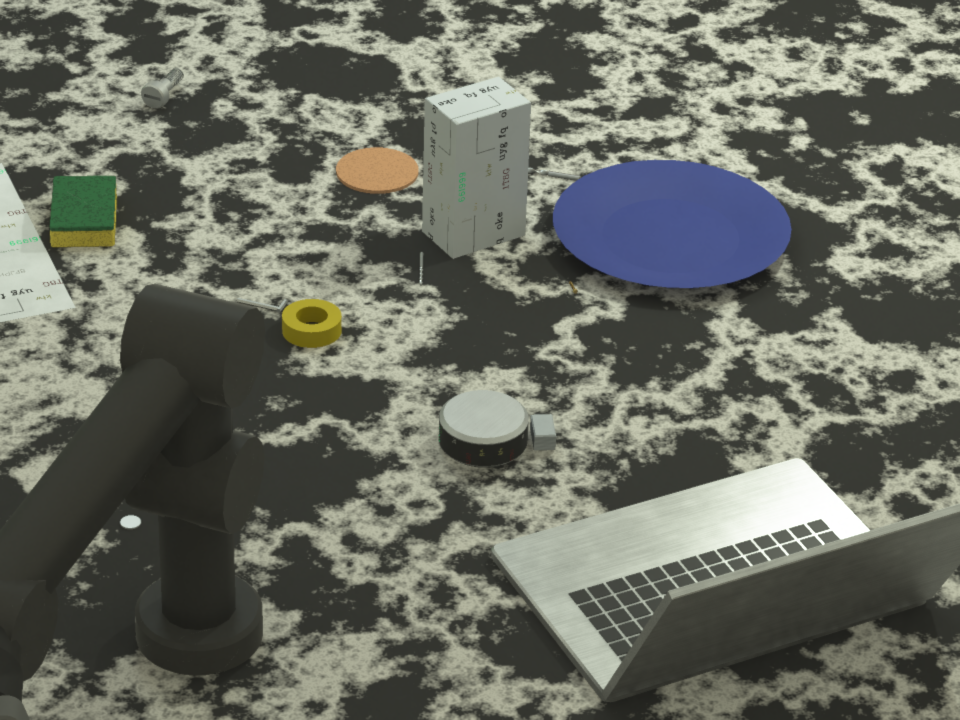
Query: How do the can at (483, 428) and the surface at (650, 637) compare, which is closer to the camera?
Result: the surface at (650, 637)
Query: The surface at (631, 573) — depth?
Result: roughly 2.66 metres
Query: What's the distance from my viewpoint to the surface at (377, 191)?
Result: roughly 3.20 metres
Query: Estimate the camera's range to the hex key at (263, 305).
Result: roughly 3.01 metres
